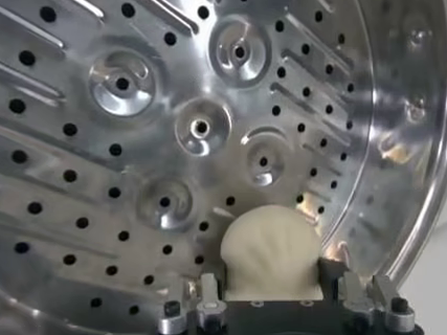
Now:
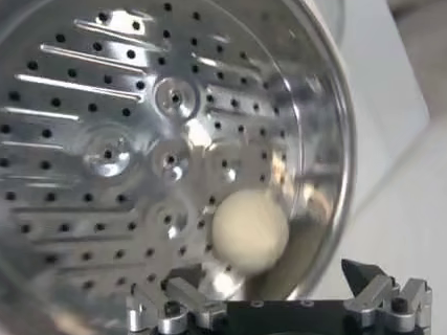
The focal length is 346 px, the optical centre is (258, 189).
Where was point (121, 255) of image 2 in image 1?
[84, 226]
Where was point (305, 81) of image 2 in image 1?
[401, 100]
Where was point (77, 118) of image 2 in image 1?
[101, 15]
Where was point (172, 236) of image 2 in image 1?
[163, 226]
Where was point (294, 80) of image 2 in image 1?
[388, 94]
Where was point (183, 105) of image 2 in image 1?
[247, 65]
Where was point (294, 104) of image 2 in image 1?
[373, 123]
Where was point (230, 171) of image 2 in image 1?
[267, 174]
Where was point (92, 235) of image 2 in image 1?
[55, 182]
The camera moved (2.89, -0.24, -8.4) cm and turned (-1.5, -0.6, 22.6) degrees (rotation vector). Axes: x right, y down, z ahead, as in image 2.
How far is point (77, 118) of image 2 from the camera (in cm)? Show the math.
In image 1: (101, 15)
Lens distortion: small
Without the rotation = (101, 15) rotated by (1.5, 0.6, -22.6) degrees = (47, 79)
Parallax in y = 79 - 118 = -39 px
Pixels from centre = 79 - 189 = -110 px
Depth = (focal length × move down - pixels from centre × move ahead) / parallax = (346 × (-0.24) - (-110) × (-8.4)) / (-39) = (-83.04 - 924) / (-39) = -1007.04 / (-39) = 25.8 cm
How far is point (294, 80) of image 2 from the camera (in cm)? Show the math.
In image 1: (388, 94)
Lens distortion: small
Without the rotation = (388, 94) rotated by (1.5, 0.6, -22.6) degrees = (344, 40)
Parallax in x = 344 - 294 = 50 px
Pixels from centre = 344 - 258 = 86 px
Depth = (focal length × move right - pixels from centre × move ahead) / parallax = (346 × 2.89 - 86 × (-8.4)) / 50 = (999.94 - (-722.4)) / 50 = 1722.34 / 50 = 34.4 cm
